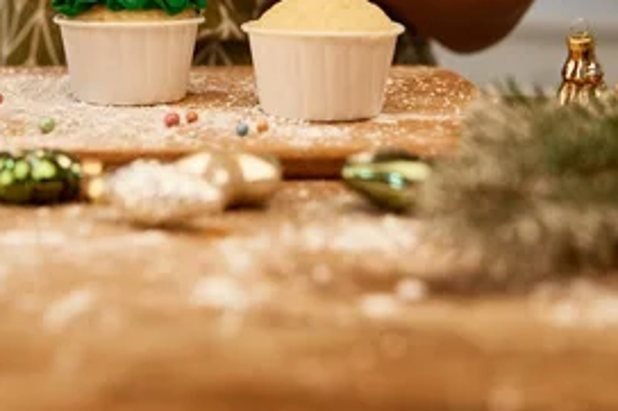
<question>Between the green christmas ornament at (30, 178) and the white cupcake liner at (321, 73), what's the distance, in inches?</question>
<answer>8.6 inches.</answer>
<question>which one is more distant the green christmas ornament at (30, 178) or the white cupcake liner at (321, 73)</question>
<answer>The white cupcake liner.</answer>
